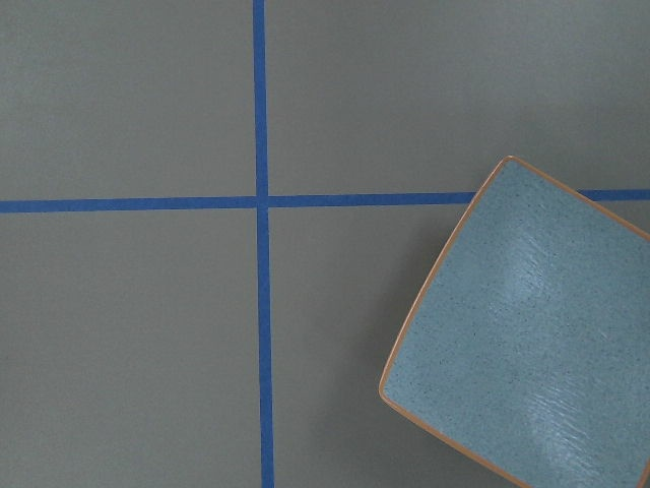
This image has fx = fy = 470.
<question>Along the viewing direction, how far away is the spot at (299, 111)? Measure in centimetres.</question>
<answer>41.6</answer>
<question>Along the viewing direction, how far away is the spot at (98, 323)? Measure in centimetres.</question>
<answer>39.1</answer>
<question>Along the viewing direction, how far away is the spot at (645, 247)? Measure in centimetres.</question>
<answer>36.4</answer>
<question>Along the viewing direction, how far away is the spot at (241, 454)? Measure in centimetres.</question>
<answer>38.9</answer>
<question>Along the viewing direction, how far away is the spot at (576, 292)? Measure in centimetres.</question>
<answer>36.9</answer>
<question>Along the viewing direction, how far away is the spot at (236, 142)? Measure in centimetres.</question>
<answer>41.0</answer>
